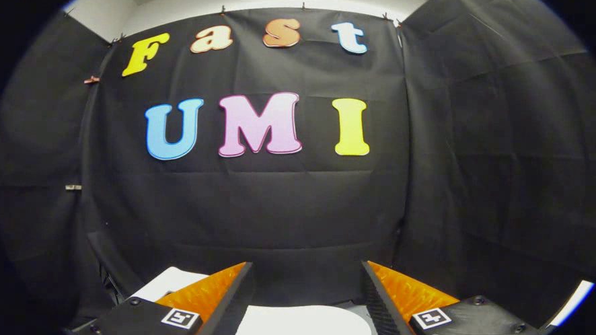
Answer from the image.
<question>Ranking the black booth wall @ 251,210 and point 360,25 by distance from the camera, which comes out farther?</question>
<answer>Point 360,25 sits farther back.</answer>
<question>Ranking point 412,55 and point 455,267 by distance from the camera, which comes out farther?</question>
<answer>Point 412,55 sits farther back.</answer>
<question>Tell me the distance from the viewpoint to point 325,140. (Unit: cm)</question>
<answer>Roughly 92.5 cm.</answer>
